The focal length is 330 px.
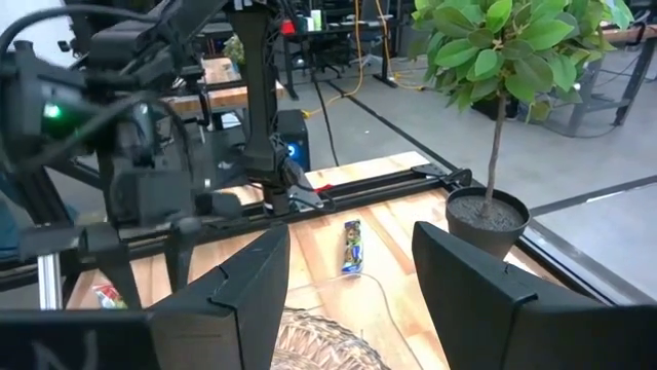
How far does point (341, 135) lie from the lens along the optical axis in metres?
3.191

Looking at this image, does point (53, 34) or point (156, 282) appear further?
point (53, 34)

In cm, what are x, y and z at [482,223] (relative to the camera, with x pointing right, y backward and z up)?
(23.2, -49.6, -6.1)

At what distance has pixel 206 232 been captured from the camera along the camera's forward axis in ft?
2.051

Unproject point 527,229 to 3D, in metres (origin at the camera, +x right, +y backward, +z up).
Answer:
(0.354, -0.587, -0.084)

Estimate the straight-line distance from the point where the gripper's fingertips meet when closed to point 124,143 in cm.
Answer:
27.0

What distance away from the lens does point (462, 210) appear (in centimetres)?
52.9

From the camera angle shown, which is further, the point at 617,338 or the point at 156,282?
the point at 156,282

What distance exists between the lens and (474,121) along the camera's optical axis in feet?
10.748

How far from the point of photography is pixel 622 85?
2984 millimetres

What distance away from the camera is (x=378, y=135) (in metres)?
3.143

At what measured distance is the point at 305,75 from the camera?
5.001 m

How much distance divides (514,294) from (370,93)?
4418 millimetres

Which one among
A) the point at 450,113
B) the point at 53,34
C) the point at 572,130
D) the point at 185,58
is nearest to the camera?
the point at 185,58

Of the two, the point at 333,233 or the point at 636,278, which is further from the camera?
the point at 636,278

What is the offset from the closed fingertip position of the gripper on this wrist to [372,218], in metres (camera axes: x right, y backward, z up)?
(0.079, -0.556, -0.053)

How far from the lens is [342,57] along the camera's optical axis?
15.787ft

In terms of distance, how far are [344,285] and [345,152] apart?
7.786 feet

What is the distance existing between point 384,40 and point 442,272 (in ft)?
16.877

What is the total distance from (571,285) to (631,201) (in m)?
2.169

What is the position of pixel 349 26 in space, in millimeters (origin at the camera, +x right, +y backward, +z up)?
(297, -4337, 2024)

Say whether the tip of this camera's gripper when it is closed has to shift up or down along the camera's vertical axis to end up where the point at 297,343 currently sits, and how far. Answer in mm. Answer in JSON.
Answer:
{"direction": "down", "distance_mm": 193}

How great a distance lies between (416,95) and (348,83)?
1.053 m

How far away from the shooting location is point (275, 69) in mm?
544

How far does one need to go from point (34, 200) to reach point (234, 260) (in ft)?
1.933

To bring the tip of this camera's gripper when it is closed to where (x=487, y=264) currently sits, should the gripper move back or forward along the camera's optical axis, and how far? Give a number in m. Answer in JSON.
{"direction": "back", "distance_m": 0.034}

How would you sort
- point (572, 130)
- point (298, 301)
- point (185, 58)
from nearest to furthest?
1. point (185, 58)
2. point (298, 301)
3. point (572, 130)
